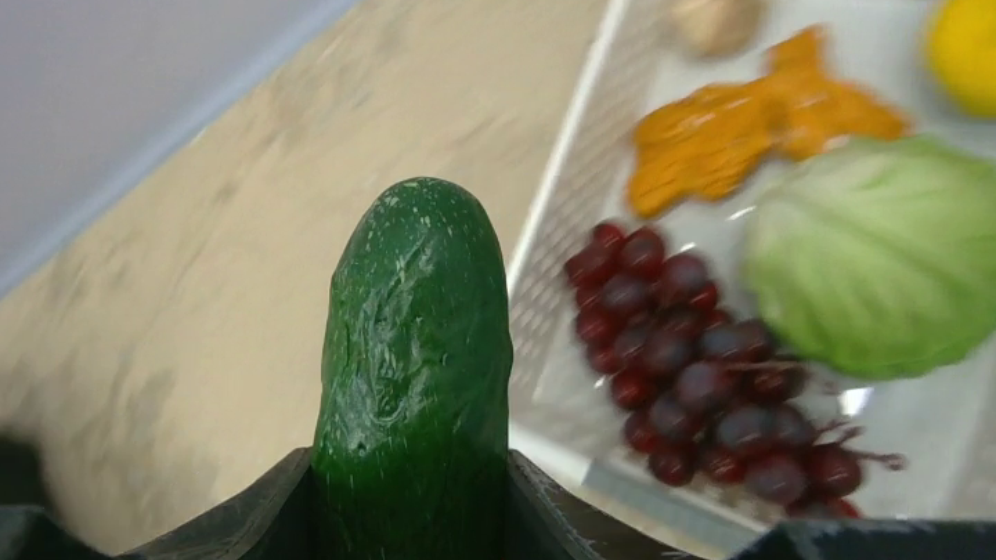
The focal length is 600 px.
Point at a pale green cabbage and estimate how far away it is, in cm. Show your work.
Position in the image: (872, 224)
Edge pixels: (870, 140), (870, 378)
Apparent size = 378 - 140 = 238 px
Real size ≈ 9.4 cm
Distance from the camera = focal length * real size / apparent size = 600 * 9.4 / 238 = 23.7 cm
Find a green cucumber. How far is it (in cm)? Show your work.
Position in the image: (415, 369)
Edge pixels: (323, 395), (507, 405)
Apparent size = sqrt((507 - 323)^2 + (405 - 395)^2) = 184 px
Real size ≈ 3.7 cm
Distance from the camera = focal length * real size / apparent size = 600 * 3.7 / 184 = 12.1 cm
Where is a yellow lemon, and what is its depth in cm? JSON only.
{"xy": [960, 38], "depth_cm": 24.9}
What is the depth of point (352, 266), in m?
0.121
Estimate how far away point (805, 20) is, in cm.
31.6
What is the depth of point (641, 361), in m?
0.269
